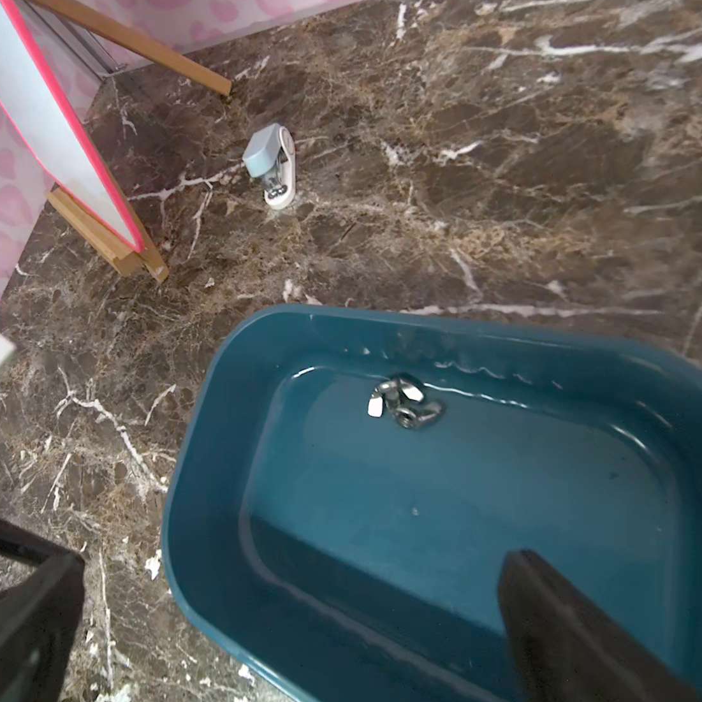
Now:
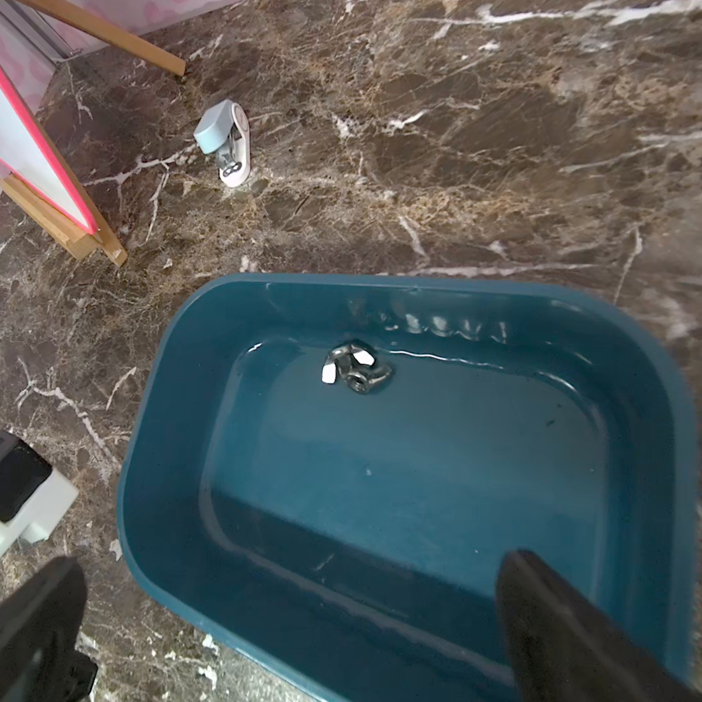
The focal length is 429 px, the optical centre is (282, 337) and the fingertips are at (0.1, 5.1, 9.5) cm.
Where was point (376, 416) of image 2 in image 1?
[425, 454]
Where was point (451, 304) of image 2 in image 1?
[508, 349]
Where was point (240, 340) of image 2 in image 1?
[284, 366]
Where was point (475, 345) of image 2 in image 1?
[534, 390]
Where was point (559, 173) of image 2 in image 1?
[624, 213]
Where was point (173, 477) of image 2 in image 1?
[214, 501]
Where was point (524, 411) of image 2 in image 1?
[584, 461]
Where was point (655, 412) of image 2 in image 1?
out of view
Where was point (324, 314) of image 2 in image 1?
[371, 346]
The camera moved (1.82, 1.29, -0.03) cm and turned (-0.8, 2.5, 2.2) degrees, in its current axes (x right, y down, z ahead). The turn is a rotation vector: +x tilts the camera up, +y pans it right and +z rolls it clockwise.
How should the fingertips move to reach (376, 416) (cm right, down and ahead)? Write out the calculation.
In image 1: (425, 454)
Lens distortion: small
With the camera's turn undone = (425, 454) rotated by (0.8, -2.5, -2.2) degrees = (408, 441)
Shift in x = 408 - 376 = 32 px
Pixels from centre = 408 - 282 = 126 px
Depth = (focal length * move right - pixels from centre * move ahead) / shift = (429 * 1.82 - 126 * (-0.03)) / 32 = (780.78 - (-3.78)) / 32 = 784.56 / 32 = 24.5 cm
Right of the camera ~ 5.4 cm
Down from the camera ~ 4.2 cm
Offset = (right, down, depth) - fingertips = (5.4, 4.2, 24.5) - (0.1, 5.1, 9.5) = (5.3, -0.9, 15.0) cm
Between the fingers? no
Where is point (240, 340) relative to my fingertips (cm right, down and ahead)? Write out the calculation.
In image 1: (284, 366)
Lens distortion: small
With the camera's turn undone = (284, 366) rotated by (0.8, -2.5, -2.2) degrees = (266, 360)
Shift in x = 266 - 240 = 26 px
Pixels from centre = 266 - 282 = -16 px
Depth = (focal length * move right - pixels from centre * move ahead) / shift = (429 * 1.82 - (-16) * (-0.03)) / 26 = (780.78 - 0.48) / 26 = 780.3 / 26 = 30.0 cm
Right of the camera = (x - centre x) * depth / focal length = (240 - 282) * 30.0 / 429 = -2.9 cm
Down from the camera = (y - centre y) * depth / focal length = (340 - 337) * 30.0 / 429 = 0.2 cm
Offset = (right, down, depth) - fingertips = (-2.9, 0.2, 30.0) - (0.1, 5.1, 9.5) = (-3.0, -4.9, 20.5) cm
Between the fingers? no
